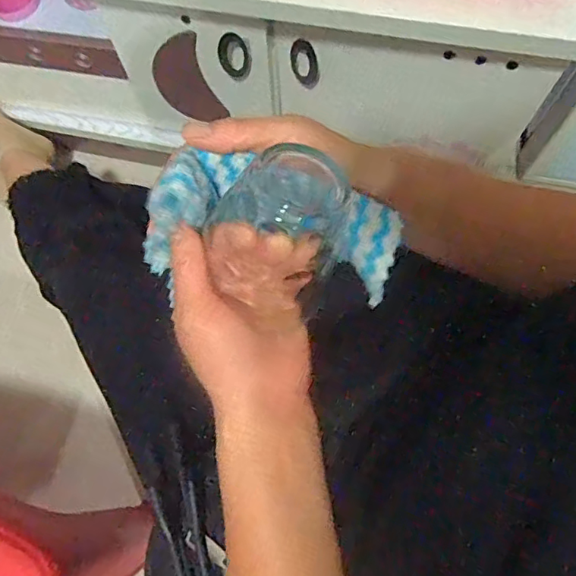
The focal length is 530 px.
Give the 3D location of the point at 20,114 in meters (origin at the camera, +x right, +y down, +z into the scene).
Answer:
(-0.449, -0.290, 0.839)

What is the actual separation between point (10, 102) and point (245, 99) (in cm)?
41.8

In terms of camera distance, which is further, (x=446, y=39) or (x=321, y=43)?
(x=321, y=43)

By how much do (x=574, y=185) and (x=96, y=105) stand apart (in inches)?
30.31

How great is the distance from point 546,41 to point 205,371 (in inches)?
17.48

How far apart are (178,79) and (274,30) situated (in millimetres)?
186

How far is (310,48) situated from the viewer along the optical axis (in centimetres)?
59.4

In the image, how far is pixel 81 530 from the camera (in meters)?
0.560

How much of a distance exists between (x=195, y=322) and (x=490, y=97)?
0.508m

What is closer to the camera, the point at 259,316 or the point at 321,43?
the point at 259,316

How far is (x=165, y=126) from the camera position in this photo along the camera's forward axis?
0.809m

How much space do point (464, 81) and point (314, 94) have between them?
18.6cm

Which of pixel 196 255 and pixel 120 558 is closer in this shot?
pixel 196 255

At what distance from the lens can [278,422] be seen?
28.6 centimetres

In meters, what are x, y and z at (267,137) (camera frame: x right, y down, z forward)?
(-0.012, -0.083, 0.284)

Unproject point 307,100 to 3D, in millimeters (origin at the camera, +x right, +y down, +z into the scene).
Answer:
(24, -252, 689)

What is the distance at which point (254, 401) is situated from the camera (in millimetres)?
282

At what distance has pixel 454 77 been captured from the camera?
0.597 m

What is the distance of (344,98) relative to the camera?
0.678 meters

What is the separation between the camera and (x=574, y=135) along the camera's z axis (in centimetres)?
76.4

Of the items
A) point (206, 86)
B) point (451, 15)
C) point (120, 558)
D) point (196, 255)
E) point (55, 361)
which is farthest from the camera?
point (55, 361)

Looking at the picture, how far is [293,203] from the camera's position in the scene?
292 mm

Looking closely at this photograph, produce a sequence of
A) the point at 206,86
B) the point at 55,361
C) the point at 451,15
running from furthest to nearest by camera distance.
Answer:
the point at 55,361, the point at 206,86, the point at 451,15
